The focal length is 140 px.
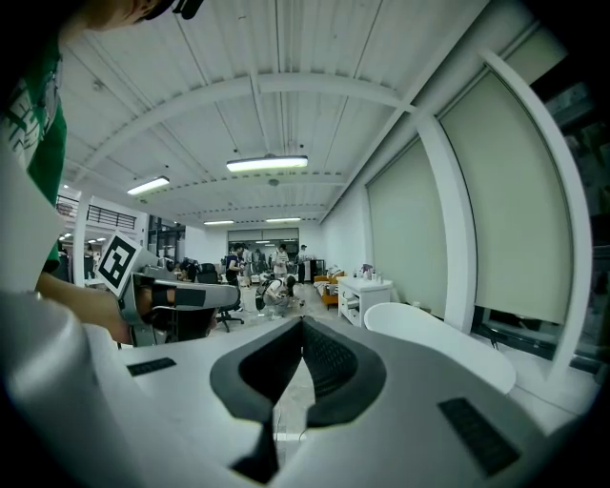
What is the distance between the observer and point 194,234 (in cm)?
469.2

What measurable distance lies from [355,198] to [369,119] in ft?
5.258

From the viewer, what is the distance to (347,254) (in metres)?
3.483

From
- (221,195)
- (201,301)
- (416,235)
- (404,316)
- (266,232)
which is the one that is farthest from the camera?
(266,232)

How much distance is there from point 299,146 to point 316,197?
2.214 m

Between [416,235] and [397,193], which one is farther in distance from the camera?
[397,193]

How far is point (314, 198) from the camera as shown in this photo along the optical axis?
421.2 cm

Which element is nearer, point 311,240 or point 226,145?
point 226,145

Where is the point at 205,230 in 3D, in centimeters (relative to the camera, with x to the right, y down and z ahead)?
(-370.6, -60.2, 475.8)

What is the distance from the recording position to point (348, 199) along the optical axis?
3.265m

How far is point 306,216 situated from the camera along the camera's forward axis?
5.162m

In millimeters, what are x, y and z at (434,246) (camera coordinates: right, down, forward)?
(1419, 2, 1251)

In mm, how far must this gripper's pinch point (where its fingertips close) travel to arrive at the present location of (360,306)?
1954

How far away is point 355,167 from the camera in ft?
7.593

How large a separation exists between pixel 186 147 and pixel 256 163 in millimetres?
1203

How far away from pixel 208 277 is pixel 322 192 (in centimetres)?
338.2

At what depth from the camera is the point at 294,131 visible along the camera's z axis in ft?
5.396

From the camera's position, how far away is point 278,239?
4996mm

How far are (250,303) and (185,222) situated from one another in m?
3.895

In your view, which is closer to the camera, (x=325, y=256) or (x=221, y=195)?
(x=221, y=195)

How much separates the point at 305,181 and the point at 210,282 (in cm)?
271.1

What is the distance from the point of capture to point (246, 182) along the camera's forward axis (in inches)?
107.80

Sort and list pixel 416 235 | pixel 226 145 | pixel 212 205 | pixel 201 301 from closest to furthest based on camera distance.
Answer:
pixel 201 301
pixel 416 235
pixel 226 145
pixel 212 205

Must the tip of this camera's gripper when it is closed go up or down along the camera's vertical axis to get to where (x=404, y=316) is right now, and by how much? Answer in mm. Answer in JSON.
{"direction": "down", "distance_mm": 674}

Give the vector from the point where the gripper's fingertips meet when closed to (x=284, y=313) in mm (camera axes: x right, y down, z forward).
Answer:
(-413, 1385, 2794)

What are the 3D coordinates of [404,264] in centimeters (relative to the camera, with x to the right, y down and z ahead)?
(139.1, 25.4, 174.3)

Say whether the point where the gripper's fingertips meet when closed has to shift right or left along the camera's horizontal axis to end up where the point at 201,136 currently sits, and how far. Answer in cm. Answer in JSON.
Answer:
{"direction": "left", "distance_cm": 142.8}
